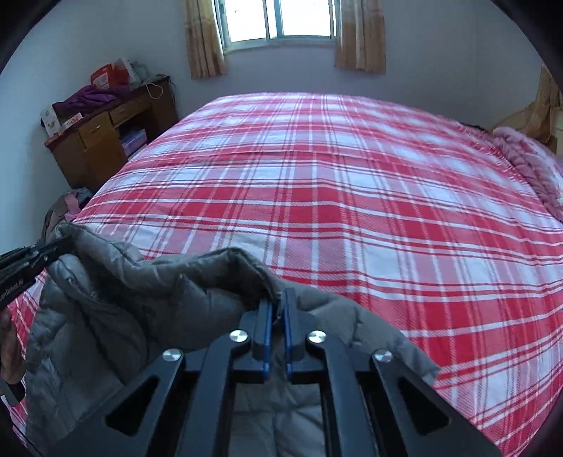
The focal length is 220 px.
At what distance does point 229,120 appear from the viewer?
0.588 meters

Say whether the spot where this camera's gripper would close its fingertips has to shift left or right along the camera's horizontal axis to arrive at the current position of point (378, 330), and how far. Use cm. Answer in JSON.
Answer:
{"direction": "right", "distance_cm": 8.0}

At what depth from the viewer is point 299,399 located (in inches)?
5.15

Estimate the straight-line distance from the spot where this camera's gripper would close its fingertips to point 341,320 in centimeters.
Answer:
6.5

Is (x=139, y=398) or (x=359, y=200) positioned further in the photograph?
(x=359, y=200)

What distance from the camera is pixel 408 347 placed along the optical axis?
0.414 feet

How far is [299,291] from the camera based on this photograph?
0.180 metres

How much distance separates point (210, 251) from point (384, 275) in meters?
0.199

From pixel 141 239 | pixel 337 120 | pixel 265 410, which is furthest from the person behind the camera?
pixel 337 120

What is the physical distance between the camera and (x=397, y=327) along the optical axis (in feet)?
0.554

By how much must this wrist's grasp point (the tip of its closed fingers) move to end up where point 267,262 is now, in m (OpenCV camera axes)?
(-0.009, -0.013, 0.103)

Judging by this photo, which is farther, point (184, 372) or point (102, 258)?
point (102, 258)

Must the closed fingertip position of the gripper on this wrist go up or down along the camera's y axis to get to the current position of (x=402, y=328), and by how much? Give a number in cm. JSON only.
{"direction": "down", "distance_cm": 4.7}

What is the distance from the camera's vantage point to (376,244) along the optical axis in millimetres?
234

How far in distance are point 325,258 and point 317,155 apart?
0.238 m

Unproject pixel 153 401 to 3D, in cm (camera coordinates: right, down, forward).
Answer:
(-3.5, 4.6, 4.1)

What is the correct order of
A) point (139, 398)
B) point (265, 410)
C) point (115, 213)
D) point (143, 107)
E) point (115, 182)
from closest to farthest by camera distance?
point (139, 398) < point (265, 410) < point (115, 213) < point (115, 182) < point (143, 107)

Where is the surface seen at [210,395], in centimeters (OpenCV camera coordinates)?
(-1.8, 4.4, 4.7)

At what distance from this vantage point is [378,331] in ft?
0.468

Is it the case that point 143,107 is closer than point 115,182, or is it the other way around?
point 115,182

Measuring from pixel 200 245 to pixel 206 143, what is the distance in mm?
334

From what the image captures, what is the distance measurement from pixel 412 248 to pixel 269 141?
36.1 cm

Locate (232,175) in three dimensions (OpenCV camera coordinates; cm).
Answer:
(-7.3, -11.3, 35.6)

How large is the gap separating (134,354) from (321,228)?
0.247 m

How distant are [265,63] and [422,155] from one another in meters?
1.589

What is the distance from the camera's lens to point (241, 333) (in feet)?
0.257

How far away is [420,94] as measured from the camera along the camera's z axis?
1.125m
